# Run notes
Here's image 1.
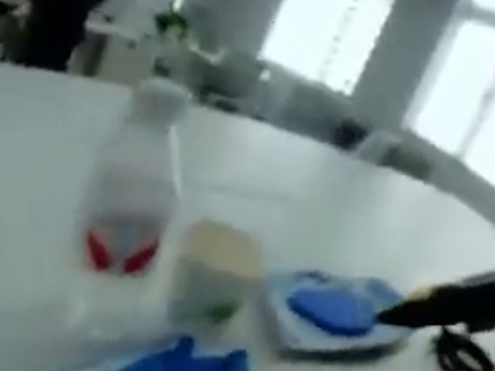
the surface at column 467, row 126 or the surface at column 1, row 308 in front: surface at column 1, row 308
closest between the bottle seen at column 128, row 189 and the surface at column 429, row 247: bottle seen at column 128, row 189
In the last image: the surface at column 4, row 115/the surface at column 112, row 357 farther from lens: surface at column 4, row 115
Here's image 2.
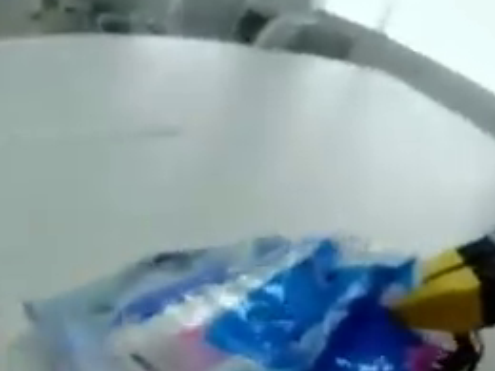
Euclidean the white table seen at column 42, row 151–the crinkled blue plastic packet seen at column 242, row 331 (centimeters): 35
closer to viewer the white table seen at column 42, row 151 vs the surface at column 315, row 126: white table seen at column 42, row 151
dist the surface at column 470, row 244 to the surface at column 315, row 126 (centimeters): 55
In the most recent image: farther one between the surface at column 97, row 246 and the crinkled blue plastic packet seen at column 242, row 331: surface at column 97, row 246
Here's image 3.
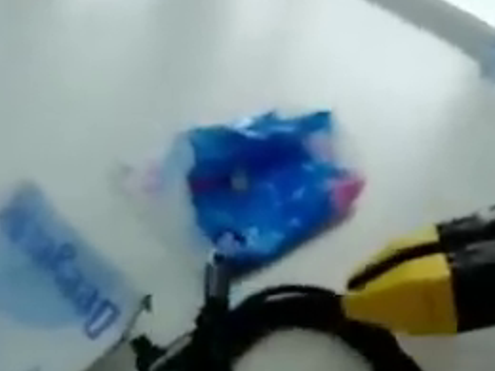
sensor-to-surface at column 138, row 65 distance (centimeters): 36
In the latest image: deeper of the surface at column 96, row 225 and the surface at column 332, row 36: surface at column 332, row 36
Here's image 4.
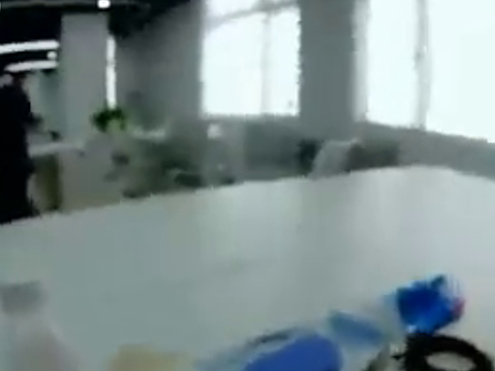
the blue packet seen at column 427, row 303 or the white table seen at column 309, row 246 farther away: white table
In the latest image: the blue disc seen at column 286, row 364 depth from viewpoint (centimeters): 40
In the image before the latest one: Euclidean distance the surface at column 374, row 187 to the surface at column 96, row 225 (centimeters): 20
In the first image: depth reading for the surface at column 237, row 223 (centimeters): 53
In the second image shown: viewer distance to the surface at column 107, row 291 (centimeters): 25
